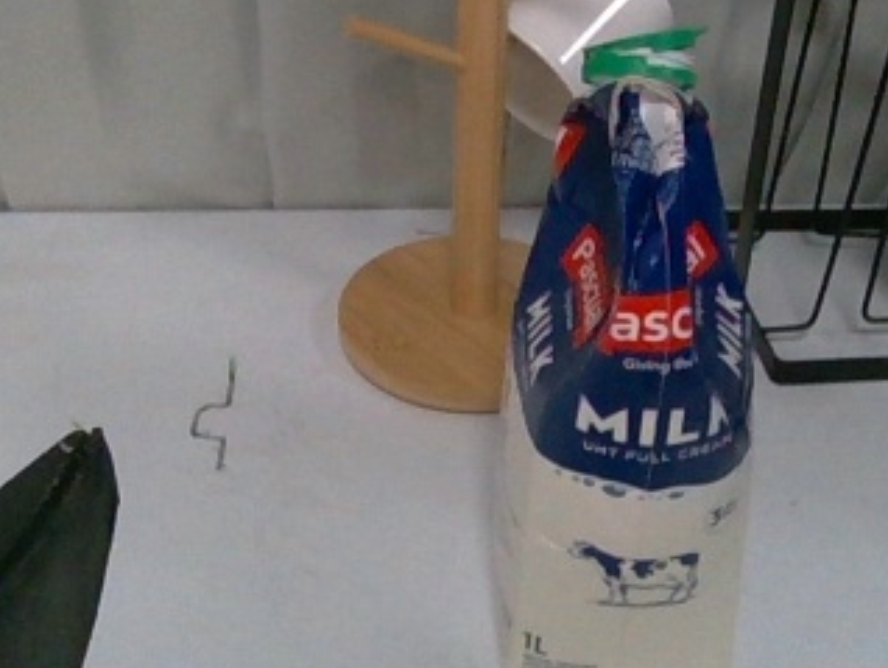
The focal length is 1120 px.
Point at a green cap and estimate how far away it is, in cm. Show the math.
Position in the image: (663, 57)
Edge pixels: (585, 58), (693, 58)
Size in pixels = 693 - 585 = 108 px
Actual size: about 2.9 cm
Depth = focal length * actual size / size in pixels = 1120 * 2.9 / 108 = 30.1 cm
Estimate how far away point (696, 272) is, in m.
0.27
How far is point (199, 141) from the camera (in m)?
0.59
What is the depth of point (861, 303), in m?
0.55
